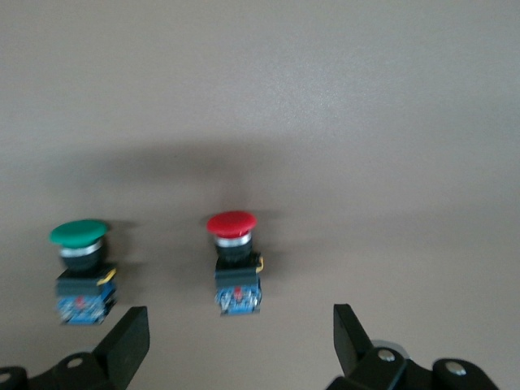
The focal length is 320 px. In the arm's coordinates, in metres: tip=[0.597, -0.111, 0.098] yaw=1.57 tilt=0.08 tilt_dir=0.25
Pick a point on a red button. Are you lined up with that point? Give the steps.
Red button: at (234, 272)
Where the gripper would land: (244, 252)
Gap right in the picture ≈ -0.008 m
Gap up in the picture ≈ -0.015 m
Picture right, in the arm's axes = (cos(yaw), sin(yaw)) = (cos(1.57), sin(1.57)) = (0.001, 1.000)
Picture up, in the arm's axes = (-sin(yaw), cos(yaw)) = (-1.000, 0.001)
Move = gap right * picture right + gap up * picture up = -0.008 * (0.001, 1.000) + (-0.015) * (-1.000, 0.001) = (0.015, -0.008) m
Goal = tip + move = (0.597, -0.111) + (0.015, -0.008) = (0.612, -0.119) m
Length of the move = sqrt(0.015^2 + (-0.008)^2) = 0.017 m
Lined up (within 0.02 m)? 0.017 < 0.02, so yes
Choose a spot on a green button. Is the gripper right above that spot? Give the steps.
Green button: at (80, 272)
Where the gripper would land: (244, 252)
Gap right in the picture ≈ -0.131 m
Gap up in the picture ≈ -0.015 m
Picture right, in the arm's axes = (cos(yaw), sin(yaw)) = (cos(1.57), sin(1.57)) = (0.001, 1.000)
Picture up, in the arm's axes = (-sin(yaw), cos(yaw)) = (-1.000, 0.001)
Move = gap right * picture right + gap up * picture up = -0.131 * (0.001, 1.000) + (-0.015) * (-1.000, 0.001) = (0.015, -0.131) m
Goal = tip + move = (0.597, -0.111) + (0.015, -0.131) = (0.612, -0.242) m
Length of the move = sqrt(0.015^2 + (-0.131)^2) = 0.132 m
Lined up (within 0.02 m)? 0.132 >= 0.02, so no
